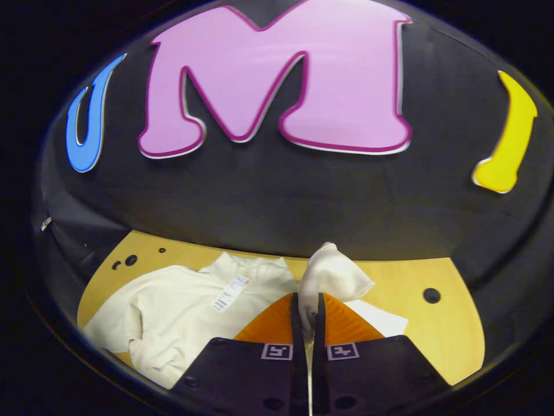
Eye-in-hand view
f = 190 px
pixel 148,223 depth - 42 cm
measured distance pixel 186,314 to pixel 206,297 - 7 cm
camera-nearest of pixel 186,314 and pixel 274,156 - pixel 274,156
depth to pixel 254,263 - 43 cm
nearest to cam (pixel 412,155|pixel 399,319) - pixel 412,155
pixel 206,297 distance to camera - 34 cm
pixel 148,223 distance from pixel 412,155 - 60 cm
